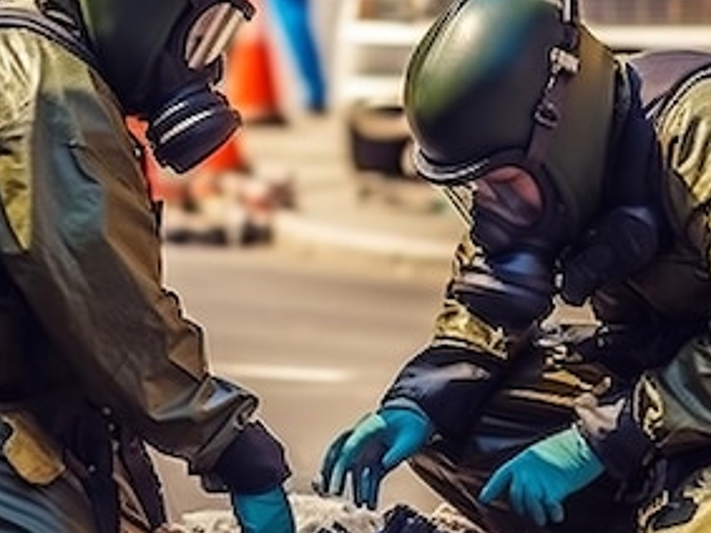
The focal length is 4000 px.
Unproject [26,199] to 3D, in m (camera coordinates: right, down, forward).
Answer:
(-0.60, -0.12, 7.30)

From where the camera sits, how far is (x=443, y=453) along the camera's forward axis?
797cm

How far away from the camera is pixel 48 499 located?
7.52 meters

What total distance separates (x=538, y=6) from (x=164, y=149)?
2.48 ft

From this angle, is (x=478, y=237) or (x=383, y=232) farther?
(x=383, y=232)

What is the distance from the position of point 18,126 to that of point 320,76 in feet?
46.1

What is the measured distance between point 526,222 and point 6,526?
1.12 m

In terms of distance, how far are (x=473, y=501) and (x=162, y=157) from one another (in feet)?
3.25

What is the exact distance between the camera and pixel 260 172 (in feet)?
57.4

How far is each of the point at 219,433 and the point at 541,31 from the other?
948 mm

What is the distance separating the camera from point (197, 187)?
16820 mm

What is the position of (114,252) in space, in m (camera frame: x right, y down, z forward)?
(-0.44, -0.03, 7.31)

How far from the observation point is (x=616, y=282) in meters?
7.57

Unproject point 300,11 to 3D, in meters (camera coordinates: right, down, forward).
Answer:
(-0.29, -1.33, 20.94)

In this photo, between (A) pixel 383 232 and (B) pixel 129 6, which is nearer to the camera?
(B) pixel 129 6

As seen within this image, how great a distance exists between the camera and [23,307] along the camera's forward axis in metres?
7.54

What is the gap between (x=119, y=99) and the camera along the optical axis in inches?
298

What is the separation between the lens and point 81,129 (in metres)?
7.34

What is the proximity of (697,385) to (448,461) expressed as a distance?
0.75 meters

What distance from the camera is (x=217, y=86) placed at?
25.5 feet

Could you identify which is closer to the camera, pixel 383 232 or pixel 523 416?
pixel 523 416
